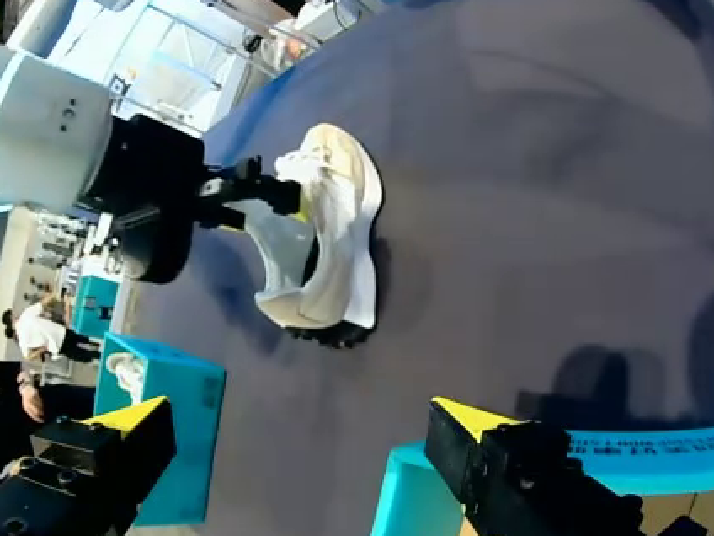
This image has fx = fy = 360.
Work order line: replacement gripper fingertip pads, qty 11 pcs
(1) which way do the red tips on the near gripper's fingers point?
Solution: The tips are yellow, not red
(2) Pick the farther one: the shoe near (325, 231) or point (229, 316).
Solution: point (229, 316)
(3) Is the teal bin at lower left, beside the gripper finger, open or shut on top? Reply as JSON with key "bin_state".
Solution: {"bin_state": "open"}
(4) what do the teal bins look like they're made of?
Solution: Plastic, by the look of it
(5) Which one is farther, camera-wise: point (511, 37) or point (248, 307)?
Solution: point (248, 307)
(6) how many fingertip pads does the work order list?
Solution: 11 pcs
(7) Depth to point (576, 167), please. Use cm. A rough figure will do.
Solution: 28 cm
